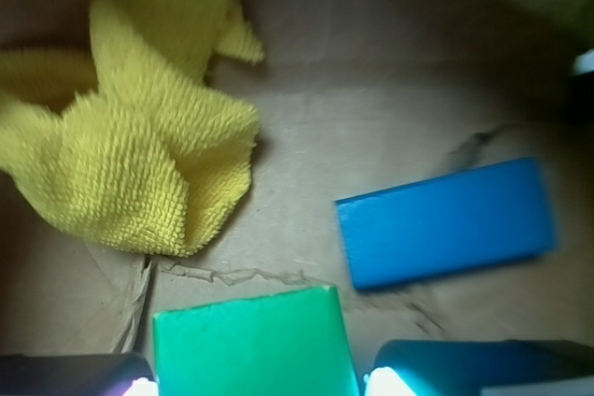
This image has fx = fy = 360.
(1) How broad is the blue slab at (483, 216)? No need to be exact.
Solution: I'd estimate 3 cm.
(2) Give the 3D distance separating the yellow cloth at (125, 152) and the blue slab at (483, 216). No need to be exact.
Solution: Roughly 11 cm in a straight line.
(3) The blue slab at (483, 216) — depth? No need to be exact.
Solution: Around 11 cm.
